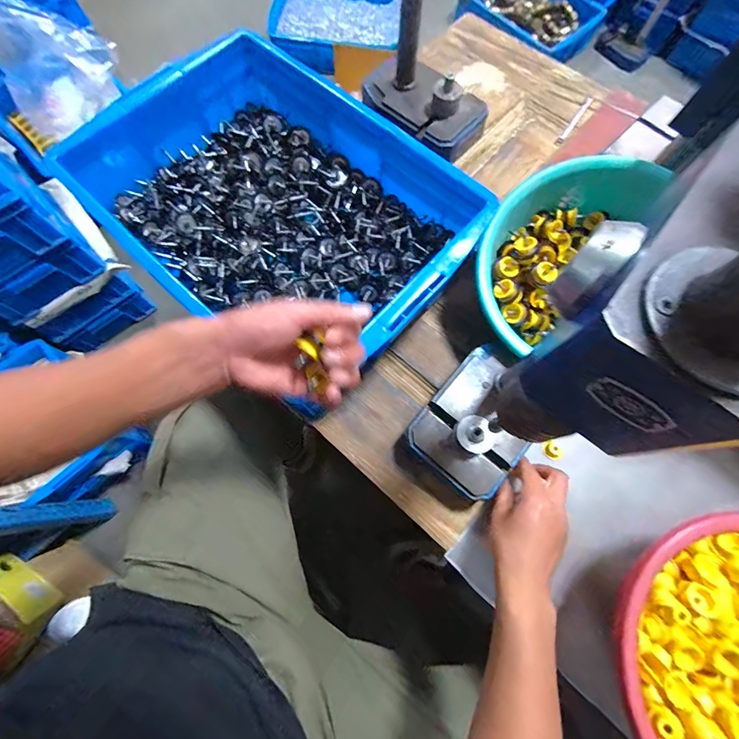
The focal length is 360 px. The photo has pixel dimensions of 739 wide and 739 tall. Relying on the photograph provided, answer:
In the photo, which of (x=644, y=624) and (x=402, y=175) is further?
(x=402, y=175)

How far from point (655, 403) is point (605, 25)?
213.5cm

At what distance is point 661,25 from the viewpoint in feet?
4.483

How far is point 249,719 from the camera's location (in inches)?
14.07

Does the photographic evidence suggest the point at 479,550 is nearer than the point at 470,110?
Yes

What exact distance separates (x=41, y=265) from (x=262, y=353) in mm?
858

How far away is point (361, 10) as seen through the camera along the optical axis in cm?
142.8

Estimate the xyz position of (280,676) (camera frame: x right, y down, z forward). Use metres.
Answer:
(-0.095, 0.326, 0.382)

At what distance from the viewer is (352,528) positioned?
88.9 cm

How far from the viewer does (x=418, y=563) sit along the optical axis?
86.7 centimetres

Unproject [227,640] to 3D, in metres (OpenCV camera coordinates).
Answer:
(-0.154, 0.294, 0.389)

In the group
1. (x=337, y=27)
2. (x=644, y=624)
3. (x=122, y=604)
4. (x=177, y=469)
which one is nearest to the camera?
(x=644, y=624)

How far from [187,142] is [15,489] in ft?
2.613

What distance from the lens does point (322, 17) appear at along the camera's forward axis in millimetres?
1422

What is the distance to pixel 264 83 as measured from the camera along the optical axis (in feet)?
1.980

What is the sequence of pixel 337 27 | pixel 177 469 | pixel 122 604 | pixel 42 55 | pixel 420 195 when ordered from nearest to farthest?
1. pixel 122 604
2. pixel 177 469
3. pixel 420 195
4. pixel 42 55
5. pixel 337 27

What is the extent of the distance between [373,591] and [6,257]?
1080 millimetres

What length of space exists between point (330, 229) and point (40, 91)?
4.344 ft

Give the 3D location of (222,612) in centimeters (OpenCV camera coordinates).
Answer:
(-16.4, 27.1, 40.1)

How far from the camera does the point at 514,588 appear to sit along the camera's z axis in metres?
0.340

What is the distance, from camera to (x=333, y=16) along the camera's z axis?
4.672 ft

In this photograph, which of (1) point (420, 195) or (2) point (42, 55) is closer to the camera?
(1) point (420, 195)

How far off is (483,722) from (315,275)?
20.28 inches
